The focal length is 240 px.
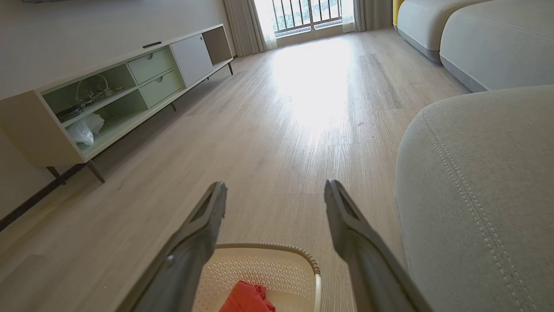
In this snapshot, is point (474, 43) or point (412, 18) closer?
point (474, 43)

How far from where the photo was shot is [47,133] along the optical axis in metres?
1.053

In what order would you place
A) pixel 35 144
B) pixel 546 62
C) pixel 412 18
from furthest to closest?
pixel 412 18
pixel 35 144
pixel 546 62

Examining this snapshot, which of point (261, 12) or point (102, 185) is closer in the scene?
point (102, 185)

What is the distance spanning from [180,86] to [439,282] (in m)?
1.890

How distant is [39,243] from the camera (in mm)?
951

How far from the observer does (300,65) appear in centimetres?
232.9

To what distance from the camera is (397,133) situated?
997 mm

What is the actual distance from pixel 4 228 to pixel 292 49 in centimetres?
300.6

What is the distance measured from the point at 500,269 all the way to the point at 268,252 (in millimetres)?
350

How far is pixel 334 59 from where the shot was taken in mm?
2199

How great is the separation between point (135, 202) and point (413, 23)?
2095mm

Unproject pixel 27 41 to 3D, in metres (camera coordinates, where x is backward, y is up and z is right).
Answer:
(-1.165, 0.585, -1.275)

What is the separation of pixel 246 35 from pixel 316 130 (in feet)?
9.115

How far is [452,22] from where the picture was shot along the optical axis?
1.185 m

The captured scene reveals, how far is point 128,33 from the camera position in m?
1.768

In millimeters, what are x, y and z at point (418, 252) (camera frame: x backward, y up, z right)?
(-384, -149, 218)

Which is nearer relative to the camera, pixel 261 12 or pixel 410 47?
pixel 410 47

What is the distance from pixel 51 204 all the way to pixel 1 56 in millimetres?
748

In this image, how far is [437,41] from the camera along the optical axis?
140.8cm

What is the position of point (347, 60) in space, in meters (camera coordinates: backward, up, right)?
(-2.091, 0.816, 0.603)

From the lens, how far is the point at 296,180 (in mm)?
898

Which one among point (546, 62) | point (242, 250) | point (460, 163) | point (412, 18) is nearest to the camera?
point (460, 163)
